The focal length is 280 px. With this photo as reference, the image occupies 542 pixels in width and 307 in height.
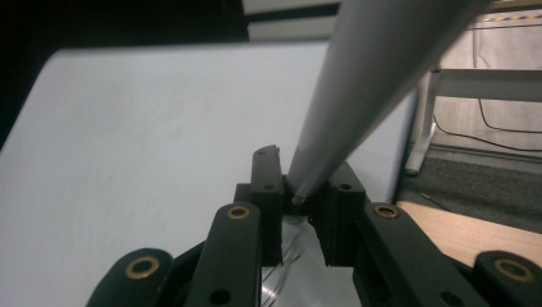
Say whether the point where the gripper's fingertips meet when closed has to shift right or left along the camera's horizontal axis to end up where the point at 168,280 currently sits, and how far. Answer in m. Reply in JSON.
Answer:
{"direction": "left", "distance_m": 0.029}

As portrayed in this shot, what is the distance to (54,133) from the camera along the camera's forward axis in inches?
9.98

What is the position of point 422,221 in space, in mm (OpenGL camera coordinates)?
(176, -78, -318)

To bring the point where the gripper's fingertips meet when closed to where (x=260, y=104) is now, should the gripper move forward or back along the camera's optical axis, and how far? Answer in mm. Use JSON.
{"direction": "forward", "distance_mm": 45}

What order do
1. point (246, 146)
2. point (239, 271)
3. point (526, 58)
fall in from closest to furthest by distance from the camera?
point (239, 271) → point (246, 146) → point (526, 58)

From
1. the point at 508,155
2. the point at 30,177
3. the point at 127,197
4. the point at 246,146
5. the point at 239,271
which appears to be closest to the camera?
the point at 239,271

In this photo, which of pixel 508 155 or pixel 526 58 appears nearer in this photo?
pixel 508 155

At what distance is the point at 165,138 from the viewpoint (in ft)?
0.597

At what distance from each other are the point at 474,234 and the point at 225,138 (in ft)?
0.961

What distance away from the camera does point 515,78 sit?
117.6 cm

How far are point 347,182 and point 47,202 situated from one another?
0.250 m

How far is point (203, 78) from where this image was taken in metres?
0.183

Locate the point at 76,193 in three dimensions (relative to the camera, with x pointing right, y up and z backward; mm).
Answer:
(-147, -30, -209)

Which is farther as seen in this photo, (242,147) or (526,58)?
(526,58)

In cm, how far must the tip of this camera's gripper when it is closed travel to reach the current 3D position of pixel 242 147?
5.0

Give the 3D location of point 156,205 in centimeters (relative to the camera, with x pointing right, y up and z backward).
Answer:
(-6.8, -3.1, -16.7)

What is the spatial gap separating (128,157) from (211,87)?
0.255 ft

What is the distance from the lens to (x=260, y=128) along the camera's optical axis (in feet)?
0.500

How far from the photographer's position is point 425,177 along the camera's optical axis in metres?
1.288

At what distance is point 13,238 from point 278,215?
0.893 ft

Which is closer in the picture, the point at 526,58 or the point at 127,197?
the point at 127,197

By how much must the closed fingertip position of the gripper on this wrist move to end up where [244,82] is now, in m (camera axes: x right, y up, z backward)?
(-0.024, 0.051, -0.054)

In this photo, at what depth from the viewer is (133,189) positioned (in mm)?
180

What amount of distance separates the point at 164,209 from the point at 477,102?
189.4 cm

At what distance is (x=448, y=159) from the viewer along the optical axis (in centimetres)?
132.9

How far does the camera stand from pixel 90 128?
0.745 ft

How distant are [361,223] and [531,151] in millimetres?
1678
